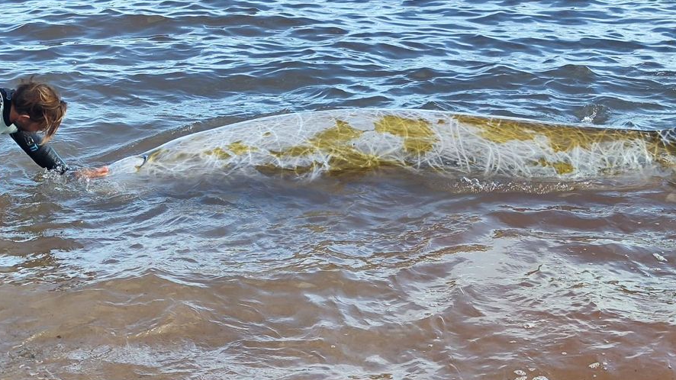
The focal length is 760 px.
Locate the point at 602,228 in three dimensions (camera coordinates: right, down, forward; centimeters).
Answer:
(172, 25, 499)

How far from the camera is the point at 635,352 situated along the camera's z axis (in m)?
3.47

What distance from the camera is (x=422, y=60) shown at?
979cm

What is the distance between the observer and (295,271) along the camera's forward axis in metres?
4.29

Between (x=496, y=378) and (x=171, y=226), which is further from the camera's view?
(x=171, y=226)

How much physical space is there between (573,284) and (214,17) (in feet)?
28.0

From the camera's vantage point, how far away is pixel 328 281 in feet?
13.7

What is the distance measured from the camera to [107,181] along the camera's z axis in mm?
5856

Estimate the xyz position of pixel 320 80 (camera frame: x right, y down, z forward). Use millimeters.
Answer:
(-205, -1309, 9122)

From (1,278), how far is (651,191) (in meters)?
4.45

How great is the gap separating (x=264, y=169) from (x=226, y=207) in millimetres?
535

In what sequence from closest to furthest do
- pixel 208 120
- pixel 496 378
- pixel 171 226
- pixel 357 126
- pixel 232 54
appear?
pixel 496 378 → pixel 171 226 → pixel 357 126 → pixel 208 120 → pixel 232 54

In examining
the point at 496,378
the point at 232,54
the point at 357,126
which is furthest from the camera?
the point at 232,54

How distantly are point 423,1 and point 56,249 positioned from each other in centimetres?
938

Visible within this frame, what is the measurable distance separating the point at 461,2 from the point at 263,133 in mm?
7674

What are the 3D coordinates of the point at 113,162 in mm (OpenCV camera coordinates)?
(-1942, -234, 6599)

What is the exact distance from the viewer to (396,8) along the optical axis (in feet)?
40.8

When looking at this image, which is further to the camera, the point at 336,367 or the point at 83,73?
the point at 83,73

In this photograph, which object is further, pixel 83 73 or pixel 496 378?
pixel 83 73

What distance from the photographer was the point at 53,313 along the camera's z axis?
3781mm

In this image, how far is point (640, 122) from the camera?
7.94 meters

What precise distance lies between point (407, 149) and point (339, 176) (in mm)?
583

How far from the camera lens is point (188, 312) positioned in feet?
12.5
